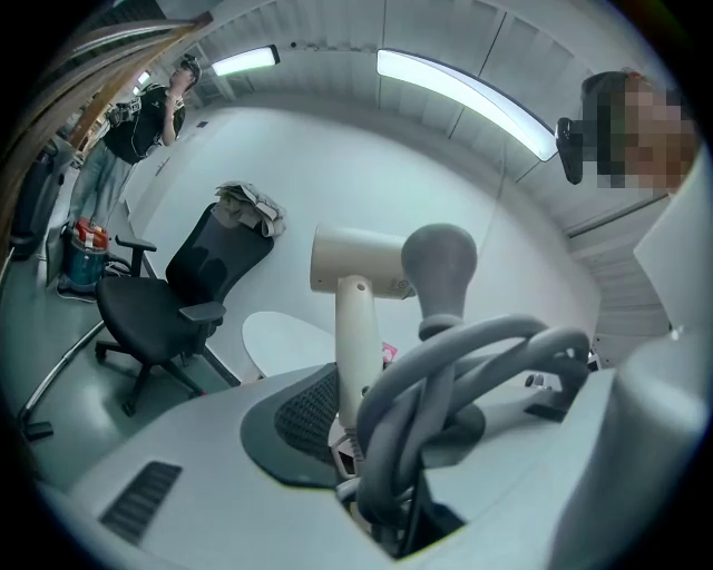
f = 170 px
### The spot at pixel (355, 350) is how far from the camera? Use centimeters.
roughly 11.2 cm

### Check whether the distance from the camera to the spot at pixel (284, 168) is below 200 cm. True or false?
true

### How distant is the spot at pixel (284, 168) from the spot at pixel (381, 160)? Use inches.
roughly 27.8 in

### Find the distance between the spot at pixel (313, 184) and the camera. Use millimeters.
roughly 1011 mm

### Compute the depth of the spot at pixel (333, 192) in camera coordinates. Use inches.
roughly 39.3 in

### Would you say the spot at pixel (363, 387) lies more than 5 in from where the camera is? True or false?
false

